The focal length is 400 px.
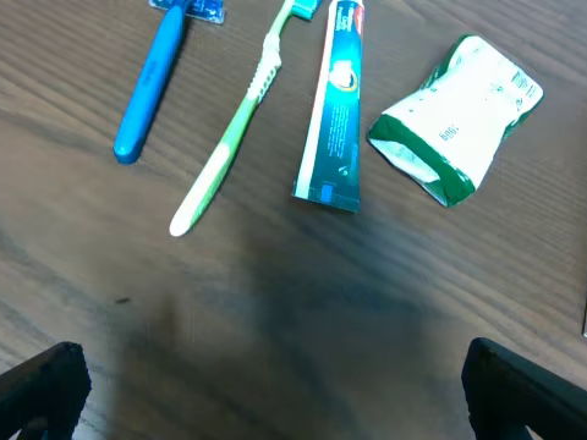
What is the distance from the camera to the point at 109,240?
0.169 meters

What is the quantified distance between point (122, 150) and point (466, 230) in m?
0.173

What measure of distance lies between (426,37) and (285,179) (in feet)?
0.473

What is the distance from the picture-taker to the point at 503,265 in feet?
0.669

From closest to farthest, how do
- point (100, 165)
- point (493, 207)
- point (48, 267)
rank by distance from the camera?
point (48, 267)
point (100, 165)
point (493, 207)

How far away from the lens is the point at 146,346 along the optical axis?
15.6 centimetres

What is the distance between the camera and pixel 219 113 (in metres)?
0.206

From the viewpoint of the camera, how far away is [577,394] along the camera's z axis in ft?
0.228

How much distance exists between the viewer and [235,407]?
0.155 metres

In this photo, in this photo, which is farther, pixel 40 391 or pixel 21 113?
pixel 21 113

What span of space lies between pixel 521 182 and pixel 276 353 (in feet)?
0.541

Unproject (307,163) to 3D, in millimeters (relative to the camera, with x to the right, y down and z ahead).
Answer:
(6, -28, 194)

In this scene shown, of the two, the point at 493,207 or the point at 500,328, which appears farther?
the point at 493,207

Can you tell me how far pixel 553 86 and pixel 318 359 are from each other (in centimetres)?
23.2

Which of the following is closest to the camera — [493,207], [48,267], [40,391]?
[40,391]

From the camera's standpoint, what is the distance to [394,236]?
0.198 m

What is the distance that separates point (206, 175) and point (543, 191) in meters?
0.184

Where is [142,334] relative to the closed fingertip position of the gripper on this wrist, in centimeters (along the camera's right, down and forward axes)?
(-5.4, 1.3, 6.3)

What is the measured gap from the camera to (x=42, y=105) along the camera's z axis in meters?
0.187

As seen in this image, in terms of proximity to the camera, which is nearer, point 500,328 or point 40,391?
point 40,391

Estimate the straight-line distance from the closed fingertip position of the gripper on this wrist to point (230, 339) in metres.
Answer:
0.073

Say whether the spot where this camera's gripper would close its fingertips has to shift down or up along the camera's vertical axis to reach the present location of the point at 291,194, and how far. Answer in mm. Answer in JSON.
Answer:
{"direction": "up", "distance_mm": 46}

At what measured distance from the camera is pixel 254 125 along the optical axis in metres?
0.207

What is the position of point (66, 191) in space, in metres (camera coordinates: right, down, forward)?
(-0.103, -0.013, 0.173)

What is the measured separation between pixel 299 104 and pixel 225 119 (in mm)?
42

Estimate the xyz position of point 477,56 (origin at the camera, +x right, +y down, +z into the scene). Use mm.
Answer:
(95, -85, 213)

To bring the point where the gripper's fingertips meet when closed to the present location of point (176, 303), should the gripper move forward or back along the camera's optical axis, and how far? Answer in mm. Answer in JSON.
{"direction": "forward", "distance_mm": 70}
